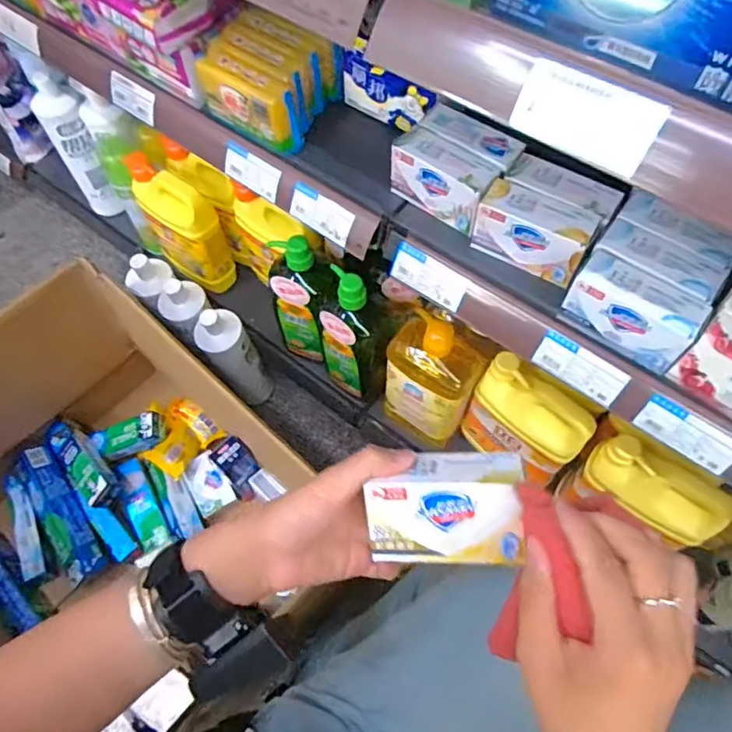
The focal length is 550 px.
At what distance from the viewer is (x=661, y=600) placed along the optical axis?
26.1 centimetres

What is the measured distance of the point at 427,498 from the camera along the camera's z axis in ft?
1.100

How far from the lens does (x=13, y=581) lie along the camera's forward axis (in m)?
0.879

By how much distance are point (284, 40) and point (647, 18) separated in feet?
1.344

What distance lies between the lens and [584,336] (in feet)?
1.608

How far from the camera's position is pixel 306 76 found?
573mm

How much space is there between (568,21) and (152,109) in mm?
541

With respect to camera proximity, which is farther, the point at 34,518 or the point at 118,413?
the point at 118,413

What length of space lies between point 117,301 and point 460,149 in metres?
0.572

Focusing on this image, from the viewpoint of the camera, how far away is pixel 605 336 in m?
0.472

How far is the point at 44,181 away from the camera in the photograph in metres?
1.215

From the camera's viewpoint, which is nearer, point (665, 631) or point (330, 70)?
point (665, 631)

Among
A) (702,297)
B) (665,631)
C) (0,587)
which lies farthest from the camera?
(0,587)

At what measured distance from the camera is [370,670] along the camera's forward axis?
49.2 centimetres

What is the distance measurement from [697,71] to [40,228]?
135.1 cm

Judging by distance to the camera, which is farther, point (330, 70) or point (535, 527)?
point (330, 70)

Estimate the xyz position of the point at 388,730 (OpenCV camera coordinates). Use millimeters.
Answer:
(19, 295, 448)

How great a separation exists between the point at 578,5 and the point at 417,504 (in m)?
0.290

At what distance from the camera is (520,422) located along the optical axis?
694 mm

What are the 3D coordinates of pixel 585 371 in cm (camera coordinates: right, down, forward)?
(19.7, 0.5, 49.4)

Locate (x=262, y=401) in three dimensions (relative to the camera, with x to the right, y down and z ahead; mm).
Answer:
(-195, 67, 1044)

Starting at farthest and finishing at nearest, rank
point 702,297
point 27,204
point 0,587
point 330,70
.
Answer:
point 27,204 > point 0,587 > point 330,70 > point 702,297

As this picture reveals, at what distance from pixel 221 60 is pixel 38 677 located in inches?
21.68
